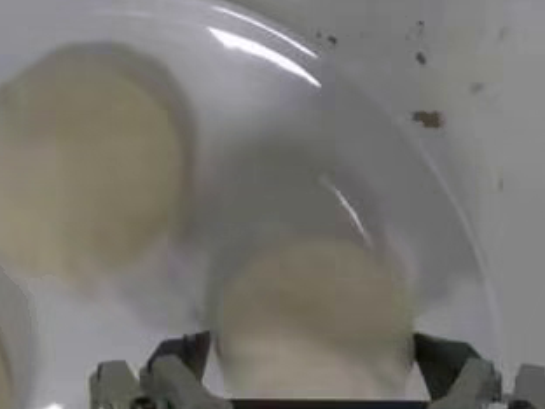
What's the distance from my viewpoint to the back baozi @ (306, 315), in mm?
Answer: 224
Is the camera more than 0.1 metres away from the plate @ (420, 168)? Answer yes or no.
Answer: Yes.
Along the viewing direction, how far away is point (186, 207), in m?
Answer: 0.235
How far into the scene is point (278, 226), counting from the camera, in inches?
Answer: 9.5
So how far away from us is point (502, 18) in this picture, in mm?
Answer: 281
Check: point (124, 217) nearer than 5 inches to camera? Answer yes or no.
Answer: No.
